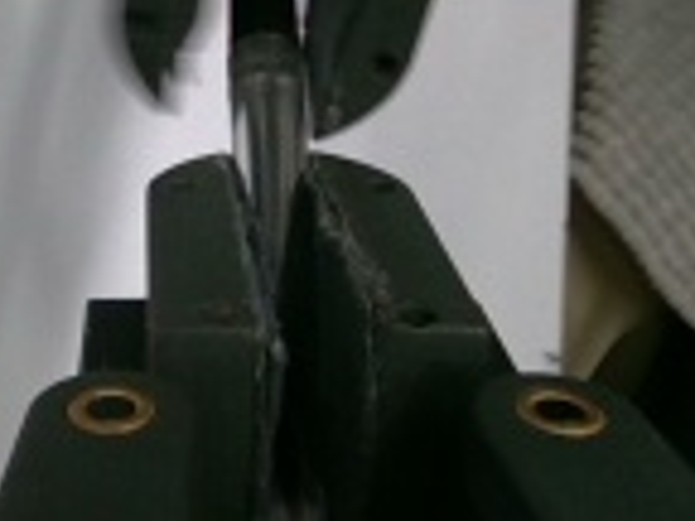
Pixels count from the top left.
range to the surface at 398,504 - 8.3 centimeters
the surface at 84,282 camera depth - 18.5 centimeters
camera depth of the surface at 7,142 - 18.5 centimeters
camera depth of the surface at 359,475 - 8.3 centimeters
